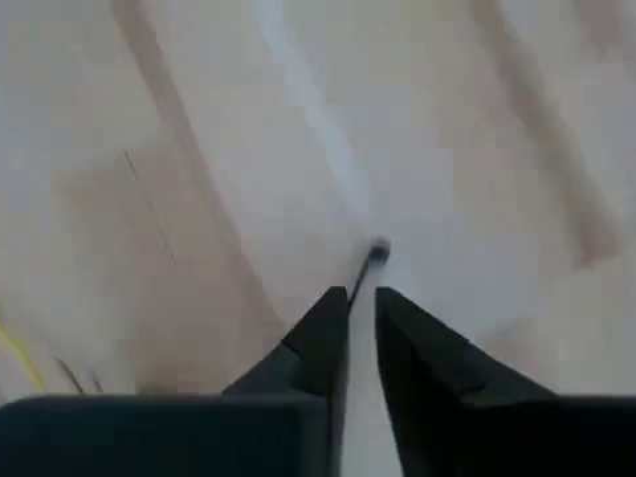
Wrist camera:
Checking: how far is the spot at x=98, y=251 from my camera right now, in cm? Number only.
13.5
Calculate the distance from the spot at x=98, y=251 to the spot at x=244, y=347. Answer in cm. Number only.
5.5
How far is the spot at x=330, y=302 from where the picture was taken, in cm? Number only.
9.3
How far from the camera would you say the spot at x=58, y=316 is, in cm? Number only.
13.3
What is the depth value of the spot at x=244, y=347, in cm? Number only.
13.6
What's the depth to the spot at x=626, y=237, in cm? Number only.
14.6
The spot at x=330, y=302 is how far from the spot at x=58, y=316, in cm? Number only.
9.3
